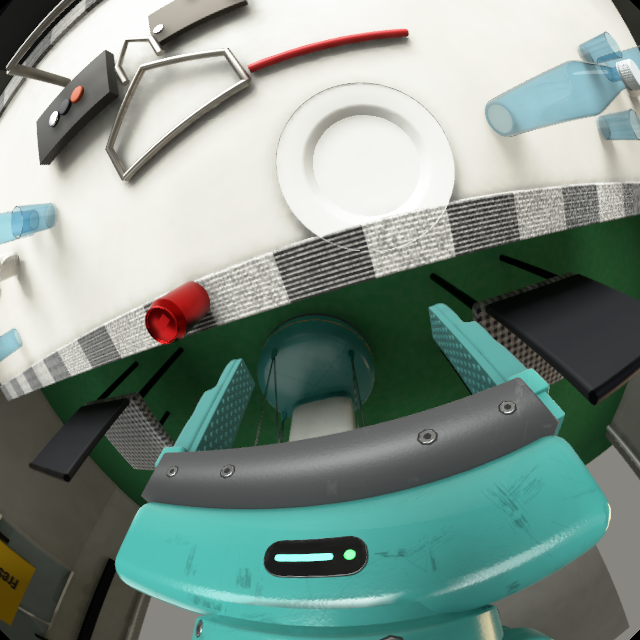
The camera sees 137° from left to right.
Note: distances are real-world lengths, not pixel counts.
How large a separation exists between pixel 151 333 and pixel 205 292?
111 millimetres

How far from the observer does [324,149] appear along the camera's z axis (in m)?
0.33

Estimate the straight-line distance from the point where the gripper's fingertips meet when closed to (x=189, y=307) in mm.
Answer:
273

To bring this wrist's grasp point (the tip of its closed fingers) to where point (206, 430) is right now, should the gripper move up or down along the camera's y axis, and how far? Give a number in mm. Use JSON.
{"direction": "down", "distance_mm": 30}

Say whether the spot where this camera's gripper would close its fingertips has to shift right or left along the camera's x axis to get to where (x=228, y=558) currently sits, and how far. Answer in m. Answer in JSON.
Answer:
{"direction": "left", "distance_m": 0.027}

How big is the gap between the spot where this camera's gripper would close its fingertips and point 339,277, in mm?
252

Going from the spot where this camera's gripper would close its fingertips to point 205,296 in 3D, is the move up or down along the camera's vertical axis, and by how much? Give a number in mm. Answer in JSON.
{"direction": "up", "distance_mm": 53}

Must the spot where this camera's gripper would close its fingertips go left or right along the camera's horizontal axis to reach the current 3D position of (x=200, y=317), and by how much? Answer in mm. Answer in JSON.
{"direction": "left", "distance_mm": 191}

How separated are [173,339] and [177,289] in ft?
0.26

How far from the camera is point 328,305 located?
1221mm

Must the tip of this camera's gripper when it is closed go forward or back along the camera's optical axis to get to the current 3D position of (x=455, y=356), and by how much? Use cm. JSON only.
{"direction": "back", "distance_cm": 4.0}

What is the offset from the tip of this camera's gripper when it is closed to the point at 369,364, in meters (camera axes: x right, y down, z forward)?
(0.203, 0.175, 0.978)

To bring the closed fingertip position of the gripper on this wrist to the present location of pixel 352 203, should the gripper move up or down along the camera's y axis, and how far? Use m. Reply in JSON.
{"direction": "up", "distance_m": 0.184}

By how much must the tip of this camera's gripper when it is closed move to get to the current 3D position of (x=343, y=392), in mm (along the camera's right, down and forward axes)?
(94, 303, 999)

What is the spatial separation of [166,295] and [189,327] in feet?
0.18

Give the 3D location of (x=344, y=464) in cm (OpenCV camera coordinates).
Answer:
(0.5, 3.2, 5.3)

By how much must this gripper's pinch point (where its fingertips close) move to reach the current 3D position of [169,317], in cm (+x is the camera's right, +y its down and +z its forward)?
(-20.6, -2.0, 16.2)

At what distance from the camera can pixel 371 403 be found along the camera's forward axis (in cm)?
143.8

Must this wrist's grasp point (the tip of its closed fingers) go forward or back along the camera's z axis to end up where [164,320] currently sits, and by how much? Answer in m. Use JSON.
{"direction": "forward", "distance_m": 0.163}

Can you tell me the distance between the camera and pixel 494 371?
0.257ft
